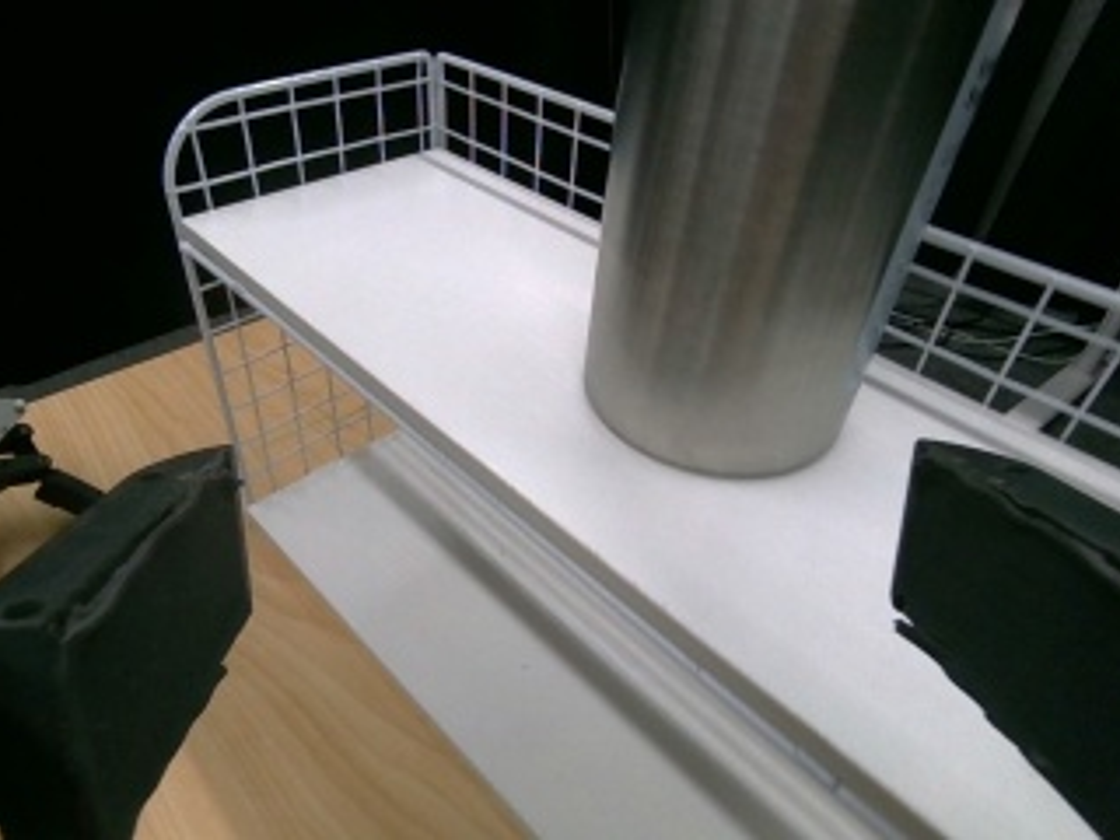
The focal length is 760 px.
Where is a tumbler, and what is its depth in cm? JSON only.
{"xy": [764, 225], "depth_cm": 18.3}
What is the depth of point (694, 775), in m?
0.35
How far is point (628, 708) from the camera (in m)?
0.37
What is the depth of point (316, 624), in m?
0.42
